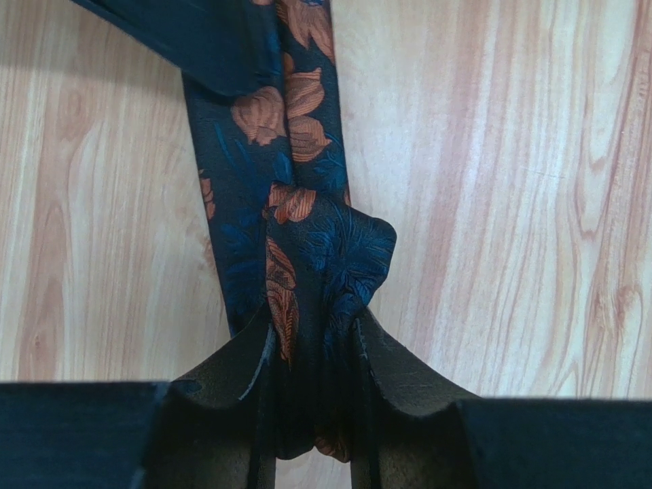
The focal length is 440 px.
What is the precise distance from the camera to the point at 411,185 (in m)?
0.157

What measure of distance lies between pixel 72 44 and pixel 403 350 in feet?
0.515

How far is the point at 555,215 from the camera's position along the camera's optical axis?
6.15 inches

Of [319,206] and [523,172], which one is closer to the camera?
[319,206]

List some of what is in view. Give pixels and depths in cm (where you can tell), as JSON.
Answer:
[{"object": "table", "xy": [542, 204], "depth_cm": 15.6}, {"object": "tie", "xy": [287, 204]}]

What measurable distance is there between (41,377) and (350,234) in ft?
0.422

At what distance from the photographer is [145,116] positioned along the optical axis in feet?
0.517

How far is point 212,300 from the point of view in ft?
0.521

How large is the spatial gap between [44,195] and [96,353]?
61mm

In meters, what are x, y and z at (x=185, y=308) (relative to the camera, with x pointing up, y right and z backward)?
(-0.023, -0.051, -0.159)

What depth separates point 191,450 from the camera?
3.7 cm

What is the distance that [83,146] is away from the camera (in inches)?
6.23

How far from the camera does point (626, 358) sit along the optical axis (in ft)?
0.515

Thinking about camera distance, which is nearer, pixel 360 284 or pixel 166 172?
pixel 360 284

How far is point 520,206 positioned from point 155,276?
0.133m

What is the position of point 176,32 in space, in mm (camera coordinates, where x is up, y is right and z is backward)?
(60, -42, -124)

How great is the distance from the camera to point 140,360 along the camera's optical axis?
160mm
